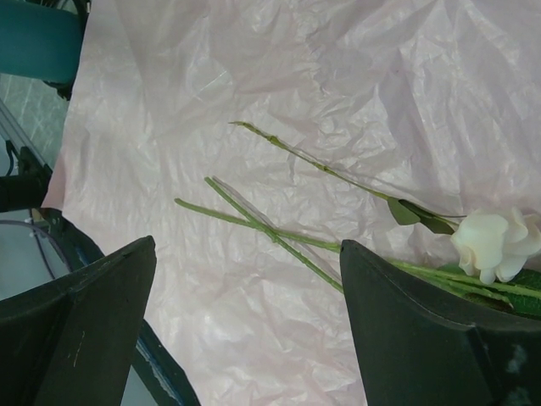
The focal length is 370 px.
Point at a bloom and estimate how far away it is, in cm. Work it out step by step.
Pixel: (499, 240)
Endpoints: (496, 210), (499, 280)
Apparent size = √((499 − 496)² + (280 − 210)²) = 70 px
True size ≈ 4.0 cm
Distance = focal length × true size / apparent size = 370 × 4.0 / 70 = 21.1 cm
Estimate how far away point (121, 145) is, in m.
0.472
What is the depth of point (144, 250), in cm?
13.6
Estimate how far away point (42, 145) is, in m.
0.662
